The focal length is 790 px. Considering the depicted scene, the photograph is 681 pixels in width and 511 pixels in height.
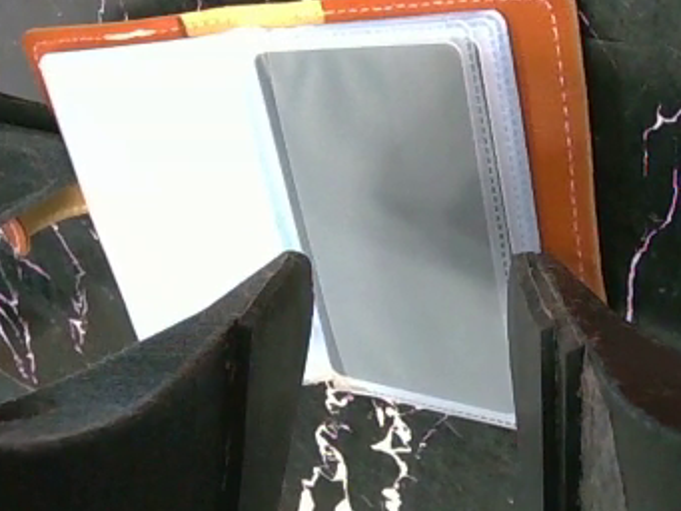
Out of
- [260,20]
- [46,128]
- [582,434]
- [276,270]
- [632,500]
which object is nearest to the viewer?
[632,500]

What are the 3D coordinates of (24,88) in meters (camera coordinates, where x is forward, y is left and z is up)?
(0.259, 0.099, 0.053)

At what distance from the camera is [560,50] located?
136 mm

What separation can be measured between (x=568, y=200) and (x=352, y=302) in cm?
6.2

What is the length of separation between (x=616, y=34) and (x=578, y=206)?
0.03 meters

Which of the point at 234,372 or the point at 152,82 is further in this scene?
the point at 152,82

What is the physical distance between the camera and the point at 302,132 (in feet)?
0.57

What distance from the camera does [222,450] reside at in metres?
0.09

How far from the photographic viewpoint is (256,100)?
17.6 cm

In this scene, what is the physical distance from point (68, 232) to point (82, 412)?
0.22 metres

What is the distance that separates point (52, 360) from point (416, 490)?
6.79 inches

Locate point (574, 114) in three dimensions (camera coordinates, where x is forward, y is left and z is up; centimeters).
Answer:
(14.0, -4.3, 2.6)

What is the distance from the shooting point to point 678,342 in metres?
0.16

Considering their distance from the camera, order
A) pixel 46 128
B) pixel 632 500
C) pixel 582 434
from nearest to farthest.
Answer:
1. pixel 632 500
2. pixel 582 434
3. pixel 46 128

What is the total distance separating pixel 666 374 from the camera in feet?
0.27

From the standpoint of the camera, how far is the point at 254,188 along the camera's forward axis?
189 millimetres

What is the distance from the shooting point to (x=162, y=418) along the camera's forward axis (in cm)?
7.7

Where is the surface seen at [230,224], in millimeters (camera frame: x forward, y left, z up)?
(199, 26, 8)

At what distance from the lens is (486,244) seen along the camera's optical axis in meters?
0.16

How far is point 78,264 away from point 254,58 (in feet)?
0.47

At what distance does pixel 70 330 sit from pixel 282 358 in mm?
206

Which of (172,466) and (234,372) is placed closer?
(172,466)

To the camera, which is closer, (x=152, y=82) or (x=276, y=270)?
(x=276, y=270)
